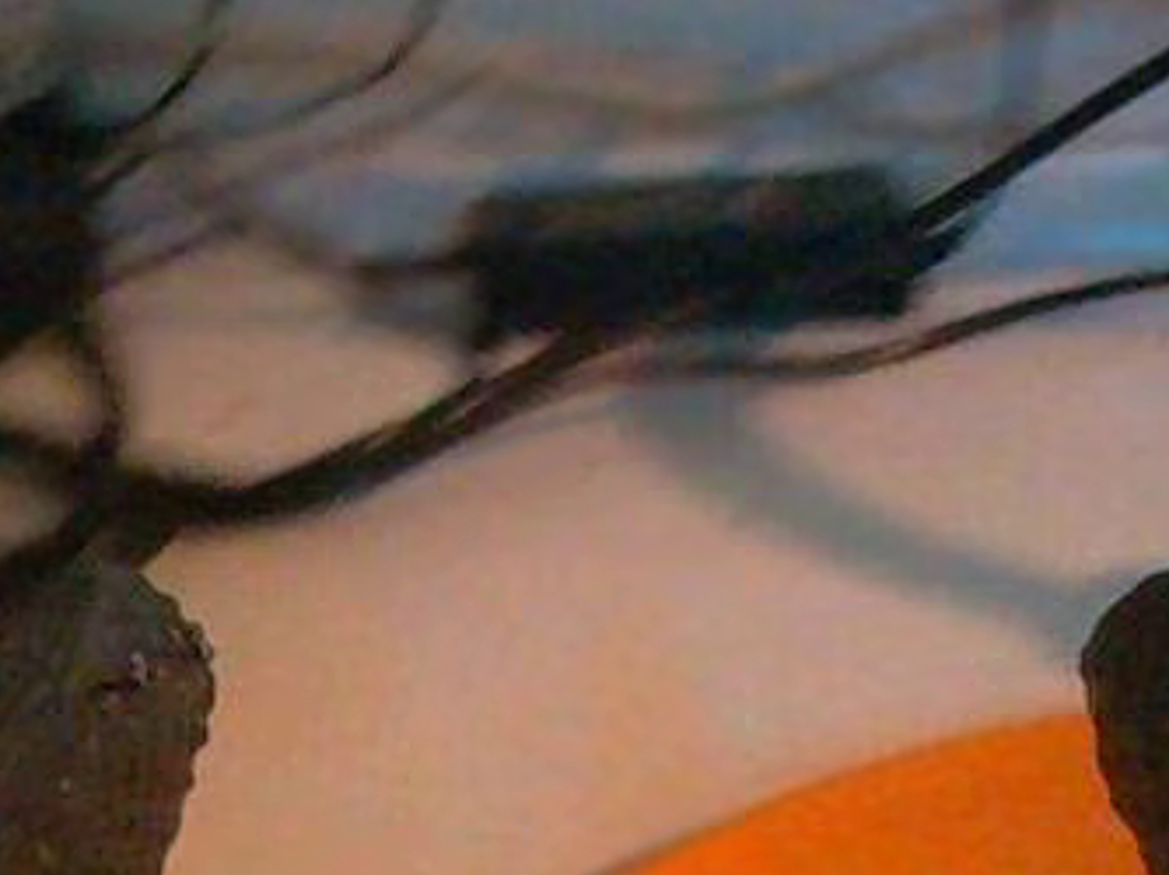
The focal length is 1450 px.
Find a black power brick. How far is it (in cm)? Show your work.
Location: (789, 246)
Opposite edges: (449, 269), (949, 239)
Span in pixels = √((949 − 449)² + (269 − 239)²) = 501 px
Physical span ≈ 14.2 cm
Depth = focal length × physical span ÷ span in pixels = 1450 × 14.2 ÷ 501 = 41.1 cm
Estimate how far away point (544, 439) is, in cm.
36.3
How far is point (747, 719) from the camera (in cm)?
26.9
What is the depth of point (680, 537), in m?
0.325
